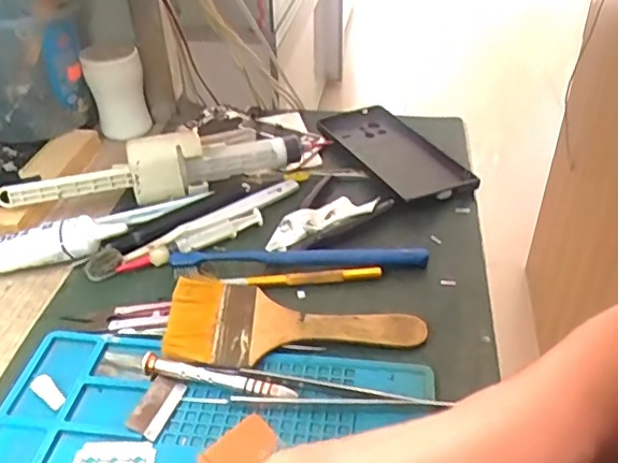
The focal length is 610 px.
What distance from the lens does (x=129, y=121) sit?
61.5 cm

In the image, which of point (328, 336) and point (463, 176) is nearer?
point (328, 336)

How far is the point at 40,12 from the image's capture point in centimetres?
52.2

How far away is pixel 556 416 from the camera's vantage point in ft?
0.72

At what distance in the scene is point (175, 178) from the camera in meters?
0.50

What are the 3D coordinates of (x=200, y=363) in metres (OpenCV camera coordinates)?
(-0.065, 0.080, 0.367)

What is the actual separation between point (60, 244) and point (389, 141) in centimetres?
31.4

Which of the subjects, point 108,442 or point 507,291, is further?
point 507,291

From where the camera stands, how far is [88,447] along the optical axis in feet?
1.09

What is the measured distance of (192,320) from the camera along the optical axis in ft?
1.26

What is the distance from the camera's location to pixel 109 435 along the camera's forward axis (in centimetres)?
33.7

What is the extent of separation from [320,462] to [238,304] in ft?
0.71

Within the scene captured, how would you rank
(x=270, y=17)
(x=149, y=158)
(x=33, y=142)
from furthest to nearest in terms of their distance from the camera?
(x=270, y=17)
(x=33, y=142)
(x=149, y=158)

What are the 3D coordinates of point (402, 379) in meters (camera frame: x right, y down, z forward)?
(0.056, 0.089, 0.362)

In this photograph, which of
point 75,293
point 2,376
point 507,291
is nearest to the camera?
point 2,376

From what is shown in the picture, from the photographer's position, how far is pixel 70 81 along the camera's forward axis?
0.57 m

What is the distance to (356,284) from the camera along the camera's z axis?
0.43 meters

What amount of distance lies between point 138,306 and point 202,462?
13.0 centimetres

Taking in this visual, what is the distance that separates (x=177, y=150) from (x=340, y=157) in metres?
0.15

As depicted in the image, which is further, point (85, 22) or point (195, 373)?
point (85, 22)

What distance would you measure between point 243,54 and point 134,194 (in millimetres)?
174

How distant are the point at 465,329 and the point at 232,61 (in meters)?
0.34

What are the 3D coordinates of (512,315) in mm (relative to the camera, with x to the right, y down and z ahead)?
(548, 226, 1622)
